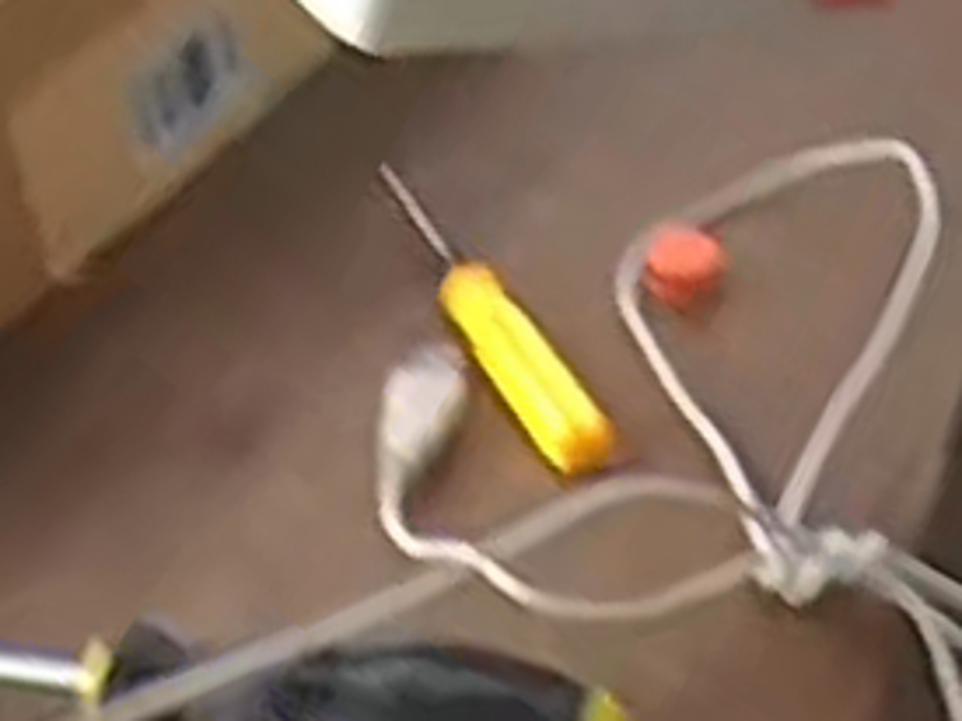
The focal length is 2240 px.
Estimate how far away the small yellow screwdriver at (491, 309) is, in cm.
56.3
